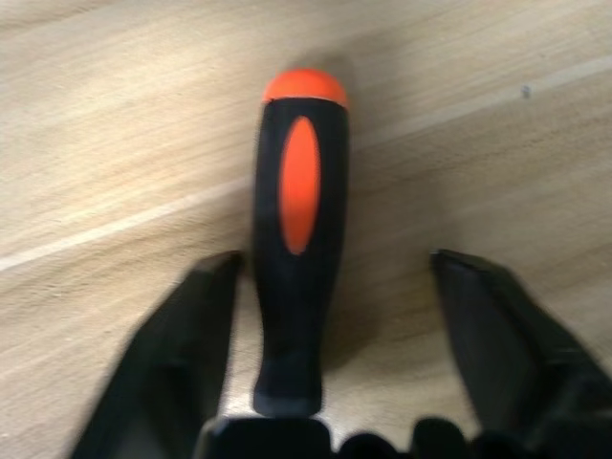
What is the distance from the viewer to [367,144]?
0.112 meters

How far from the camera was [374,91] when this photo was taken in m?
0.113

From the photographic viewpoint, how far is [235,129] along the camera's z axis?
0.114 m

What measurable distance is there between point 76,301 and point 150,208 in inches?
1.42

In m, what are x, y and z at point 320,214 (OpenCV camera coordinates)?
(0.004, -0.004, 0.093)

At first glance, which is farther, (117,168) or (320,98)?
(117,168)

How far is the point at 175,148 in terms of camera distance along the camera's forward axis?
115 millimetres

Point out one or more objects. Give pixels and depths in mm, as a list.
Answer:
- screwdriver (297, 220): 93 mm

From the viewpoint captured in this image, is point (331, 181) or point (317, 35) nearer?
point (331, 181)

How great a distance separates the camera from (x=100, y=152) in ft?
0.383

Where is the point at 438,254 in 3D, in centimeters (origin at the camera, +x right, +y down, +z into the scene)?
(3.7, 0.6, 10.5)

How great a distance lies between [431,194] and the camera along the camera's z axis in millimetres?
109

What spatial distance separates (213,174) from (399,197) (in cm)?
5.5

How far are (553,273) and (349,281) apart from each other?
0.190 ft

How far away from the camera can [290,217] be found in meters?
0.093

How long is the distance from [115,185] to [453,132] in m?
0.104

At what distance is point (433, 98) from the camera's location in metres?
0.112
